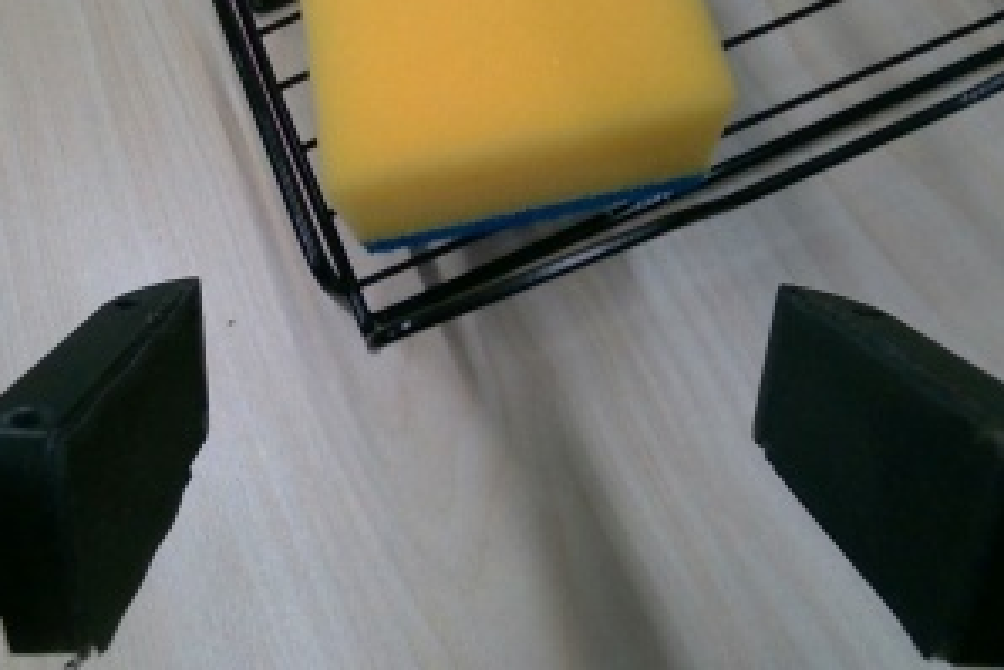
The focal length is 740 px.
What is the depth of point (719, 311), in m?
0.171
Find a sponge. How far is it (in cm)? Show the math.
Pixel: (523, 85)
Edges: (310, 58), (705, 12)
Span in the image = √((705 − 310)² + (58 − 12)²) = 398 px
True span ≈ 6.8 cm
Depth = focal length × true span ÷ span in the image = 740 × 6.8 ÷ 398 = 12.6 cm
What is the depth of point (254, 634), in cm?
16.7
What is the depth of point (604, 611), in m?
0.156
